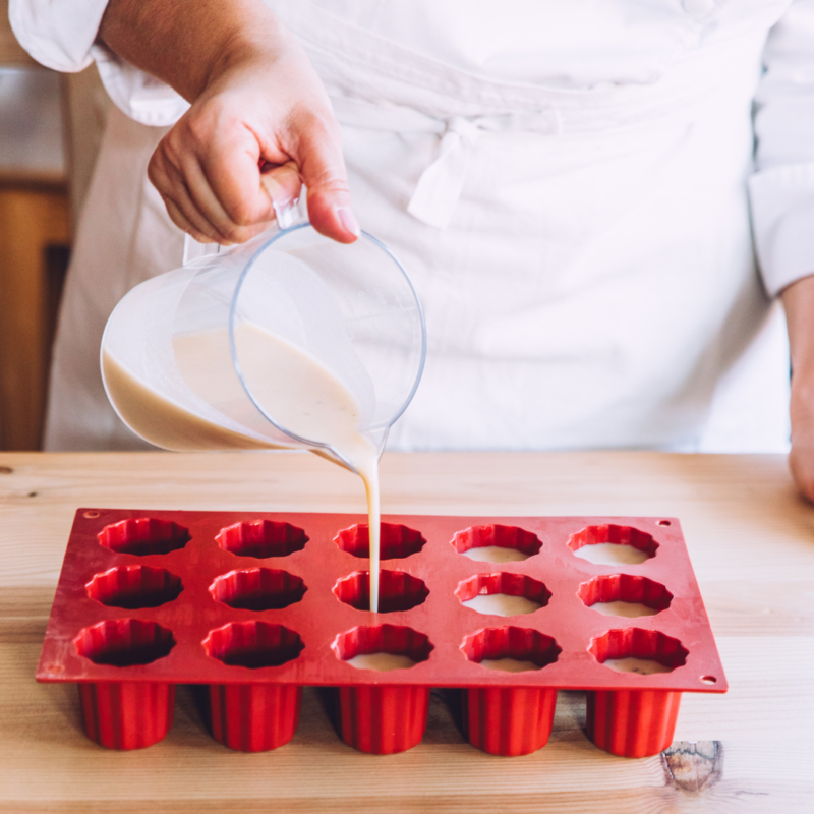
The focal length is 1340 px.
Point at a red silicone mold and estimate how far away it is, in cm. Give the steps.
Location: (322, 621)
Edges: (52, 616), (713, 641)
Apparent size = √((713 - 52)² + (641 - 616)²) = 661 px
Actual size ≈ 30.0 cm
Depth = focal length × actual size / apparent size = 1340 × 30.0 / 661 = 60.8 cm
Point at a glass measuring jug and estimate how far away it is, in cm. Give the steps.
Location: (254, 322)
Edges: (102, 370), (422, 318)
Apparent size = √((422 - 102)² + (370 - 318)²) = 324 px
Actual size ≈ 14.8 cm
Depth = focal length × actual size / apparent size = 1340 × 14.8 / 324 = 61.2 cm
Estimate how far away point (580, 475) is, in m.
0.798
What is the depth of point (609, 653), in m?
0.612
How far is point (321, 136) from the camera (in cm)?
61.2
